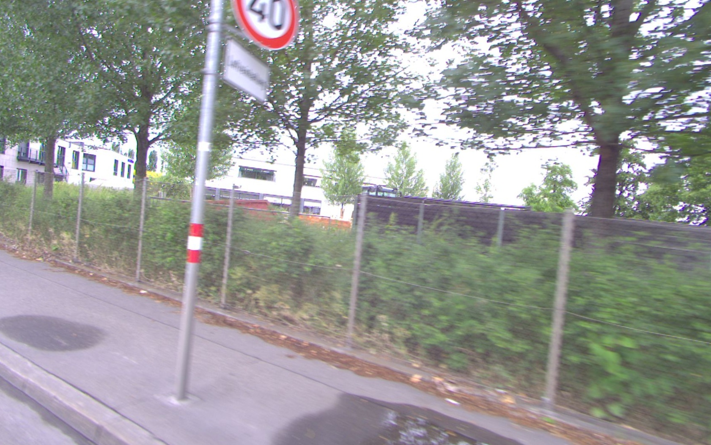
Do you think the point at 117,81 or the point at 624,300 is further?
the point at 117,81

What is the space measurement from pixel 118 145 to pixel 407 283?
793 centimetres

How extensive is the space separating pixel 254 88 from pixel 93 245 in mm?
5846

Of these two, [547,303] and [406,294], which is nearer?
[547,303]

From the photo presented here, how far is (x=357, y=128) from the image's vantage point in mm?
7341

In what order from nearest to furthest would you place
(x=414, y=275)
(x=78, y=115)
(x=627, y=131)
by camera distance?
(x=627, y=131), (x=414, y=275), (x=78, y=115)

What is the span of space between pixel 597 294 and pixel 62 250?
8.91 metres

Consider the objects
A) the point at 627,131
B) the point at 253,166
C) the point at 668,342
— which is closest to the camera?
the point at 668,342

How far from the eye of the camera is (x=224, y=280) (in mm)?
6678

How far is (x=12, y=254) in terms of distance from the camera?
324 inches

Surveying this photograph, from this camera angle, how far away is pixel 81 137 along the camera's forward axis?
9.37m

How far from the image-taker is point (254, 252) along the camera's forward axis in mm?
5368

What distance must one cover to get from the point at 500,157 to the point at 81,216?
23.8 feet

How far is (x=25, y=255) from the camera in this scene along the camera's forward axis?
26.7ft

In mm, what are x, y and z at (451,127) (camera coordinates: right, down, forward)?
(1040, -982, 4486)

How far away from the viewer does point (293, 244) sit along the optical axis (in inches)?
198

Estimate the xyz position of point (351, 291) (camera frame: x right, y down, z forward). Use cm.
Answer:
(-5, 79, 495)

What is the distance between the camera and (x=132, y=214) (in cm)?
694

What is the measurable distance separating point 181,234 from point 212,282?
0.79 m

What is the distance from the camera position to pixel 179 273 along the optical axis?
19.6 ft

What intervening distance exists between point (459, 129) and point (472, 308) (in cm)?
190

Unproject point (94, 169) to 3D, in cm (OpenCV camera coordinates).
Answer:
(-3908, -763, 6417)

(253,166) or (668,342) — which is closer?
(668,342)
